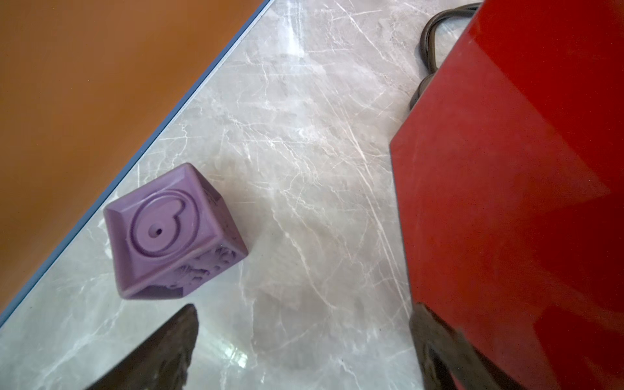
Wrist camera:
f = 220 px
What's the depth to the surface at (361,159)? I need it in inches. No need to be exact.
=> 8 in.
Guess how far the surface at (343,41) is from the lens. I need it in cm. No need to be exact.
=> 25 cm.
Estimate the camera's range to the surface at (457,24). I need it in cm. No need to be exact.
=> 26 cm.
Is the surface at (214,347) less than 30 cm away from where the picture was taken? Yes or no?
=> Yes.
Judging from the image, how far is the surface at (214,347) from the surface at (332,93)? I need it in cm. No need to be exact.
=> 23 cm.
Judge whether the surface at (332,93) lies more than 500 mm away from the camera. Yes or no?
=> No.
